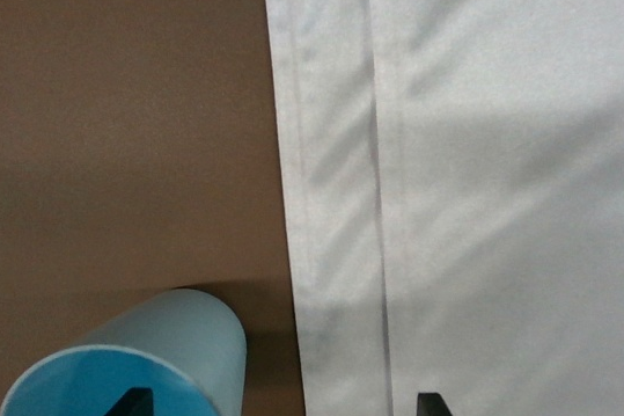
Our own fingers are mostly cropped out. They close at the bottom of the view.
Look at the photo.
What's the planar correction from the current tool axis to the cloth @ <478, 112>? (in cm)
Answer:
8.1 cm to the right, then 11.5 cm up
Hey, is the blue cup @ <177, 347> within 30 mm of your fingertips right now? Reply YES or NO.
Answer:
NO
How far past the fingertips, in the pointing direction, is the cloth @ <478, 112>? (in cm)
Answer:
3.8 cm
